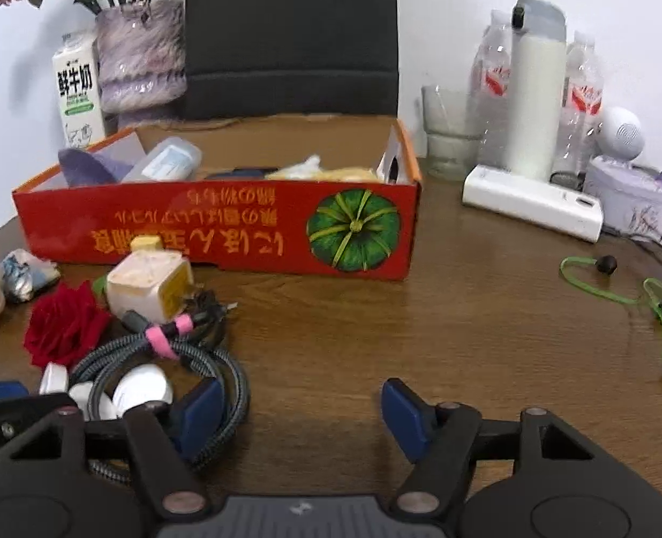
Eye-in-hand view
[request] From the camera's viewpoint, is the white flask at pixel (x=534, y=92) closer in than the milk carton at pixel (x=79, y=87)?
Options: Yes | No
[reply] Yes
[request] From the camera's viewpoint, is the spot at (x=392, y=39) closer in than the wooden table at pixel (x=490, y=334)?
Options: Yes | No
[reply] No
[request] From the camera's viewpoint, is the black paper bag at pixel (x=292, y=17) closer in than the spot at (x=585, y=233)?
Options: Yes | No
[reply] No
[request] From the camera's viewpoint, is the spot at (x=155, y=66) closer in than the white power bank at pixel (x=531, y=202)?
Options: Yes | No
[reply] No
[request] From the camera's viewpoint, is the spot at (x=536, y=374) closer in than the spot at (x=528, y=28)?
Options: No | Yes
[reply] Yes
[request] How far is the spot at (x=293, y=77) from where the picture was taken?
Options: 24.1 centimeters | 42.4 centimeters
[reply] 42.4 centimeters
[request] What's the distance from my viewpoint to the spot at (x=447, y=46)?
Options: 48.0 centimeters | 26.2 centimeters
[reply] 48.0 centimeters
